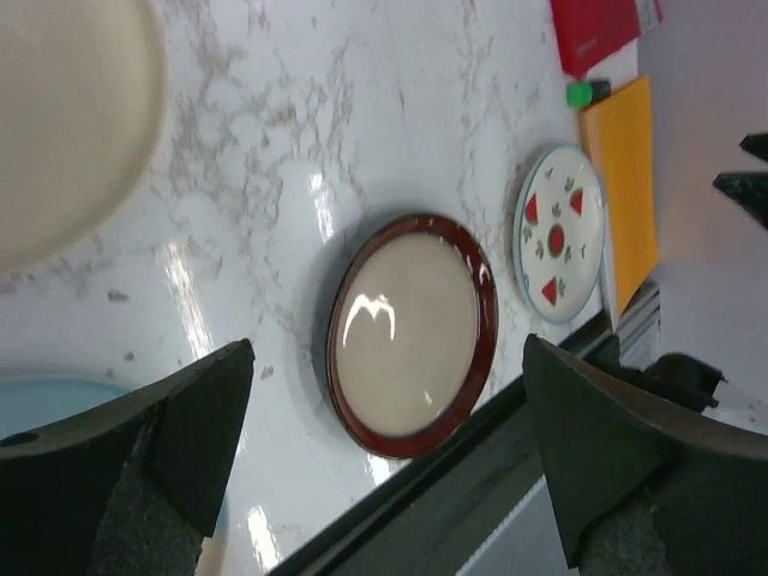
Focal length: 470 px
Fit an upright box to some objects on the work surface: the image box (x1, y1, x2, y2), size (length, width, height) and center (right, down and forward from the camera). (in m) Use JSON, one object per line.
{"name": "brown rimmed plate", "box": [326, 214, 498, 458], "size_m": [0.194, 0.185, 0.018], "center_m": [0.030, 0.040, 0.398]}

